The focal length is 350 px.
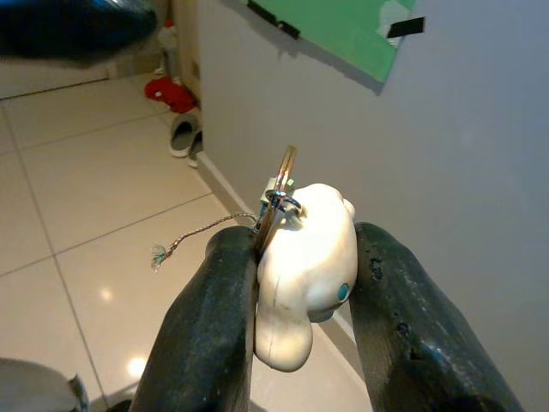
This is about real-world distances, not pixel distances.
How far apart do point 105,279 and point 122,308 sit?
109 millimetres

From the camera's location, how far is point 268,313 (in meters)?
0.076

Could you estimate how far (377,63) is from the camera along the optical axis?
0.504m

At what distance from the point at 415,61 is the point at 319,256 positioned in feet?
1.510

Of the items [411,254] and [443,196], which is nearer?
[411,254]

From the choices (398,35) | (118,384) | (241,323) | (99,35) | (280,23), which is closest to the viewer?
(241,323)

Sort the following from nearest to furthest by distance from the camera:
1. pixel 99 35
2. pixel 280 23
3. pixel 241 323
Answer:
1. pixel 241 323
2. pixel 99 35
3. pixel 280 23

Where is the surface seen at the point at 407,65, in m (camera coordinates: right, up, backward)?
(0.180, 0.183, -0.465)

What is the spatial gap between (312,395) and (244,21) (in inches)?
33.89

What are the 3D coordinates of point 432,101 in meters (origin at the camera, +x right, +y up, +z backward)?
(0.209, 0.132, -0.456)

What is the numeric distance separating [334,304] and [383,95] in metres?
0.497

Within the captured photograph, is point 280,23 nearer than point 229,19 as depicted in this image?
Yes

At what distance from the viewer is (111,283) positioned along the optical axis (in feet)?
3.109

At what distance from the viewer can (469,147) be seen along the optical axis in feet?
1.440

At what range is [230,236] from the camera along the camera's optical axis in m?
0.082

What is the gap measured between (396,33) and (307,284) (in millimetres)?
481

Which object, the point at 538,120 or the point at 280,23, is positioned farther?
the point at 280,23

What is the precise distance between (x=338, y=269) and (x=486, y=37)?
42.1 centimetres

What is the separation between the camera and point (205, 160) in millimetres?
1204

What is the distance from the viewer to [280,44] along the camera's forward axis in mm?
679

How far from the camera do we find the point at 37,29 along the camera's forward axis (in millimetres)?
101

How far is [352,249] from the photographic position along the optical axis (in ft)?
0.264

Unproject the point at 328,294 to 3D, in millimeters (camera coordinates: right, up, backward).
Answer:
(12, -21, -77)
